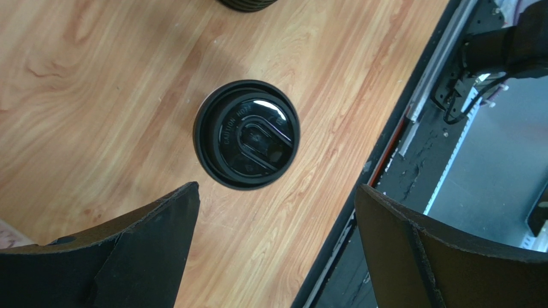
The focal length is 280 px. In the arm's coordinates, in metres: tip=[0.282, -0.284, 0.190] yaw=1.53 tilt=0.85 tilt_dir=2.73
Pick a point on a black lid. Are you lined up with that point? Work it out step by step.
Black lid: at (246, 124)
Spot straight below the gripper: (242, 172)
Gap right in the image ≈ 0.003 m
Gap up in the image ≈ 0.036 m
Image right, in the arm's axes = (cos(yaw), sin(yaw)) = (cos(1.53), sin(1.53)) = (0.041, 0.999)
Image up, in the arm's axes = (-sin(yaw), cos(yaw)) = (-0.999, 0.041)
Move = gap right · image right + gap up · image up = 0.003 · (0.041, 0.999) + 0.036 · (-0.999, 0.041) = (-0.036, 0.004) m
New position = tip + move = (0.282, -0.284) + (-0.036, 0.004) = (0.246, -0.280) m
Length of the move = √((-0.036)² + 0.004²) = 0.036 m
Lined up (within 0.02 m)? 0.036 ≥ 0.02, so no
